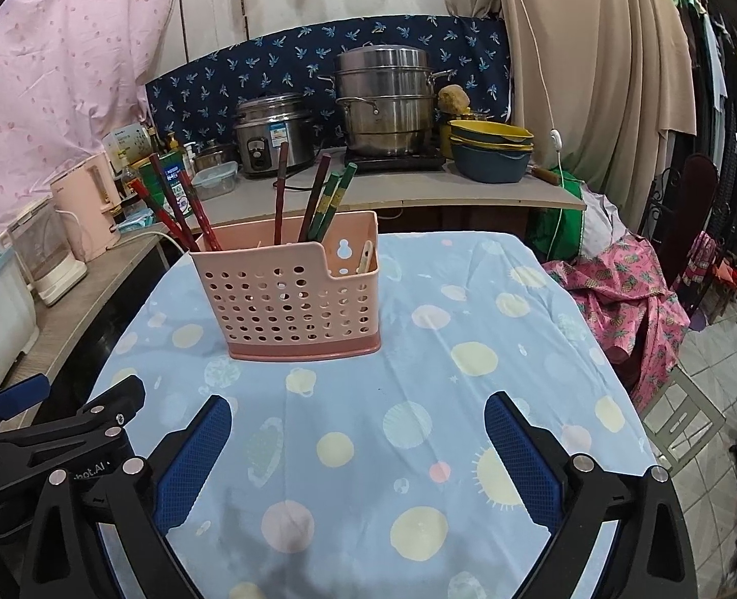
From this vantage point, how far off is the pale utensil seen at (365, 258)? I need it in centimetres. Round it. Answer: 34cm or so.
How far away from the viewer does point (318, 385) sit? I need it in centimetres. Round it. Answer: Around 32cm.
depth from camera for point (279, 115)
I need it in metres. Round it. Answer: I'd estimate 0.80m.
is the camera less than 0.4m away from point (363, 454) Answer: yes
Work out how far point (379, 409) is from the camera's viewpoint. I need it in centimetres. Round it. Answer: 29cm, roughly.
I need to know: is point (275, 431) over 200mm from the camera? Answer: yes
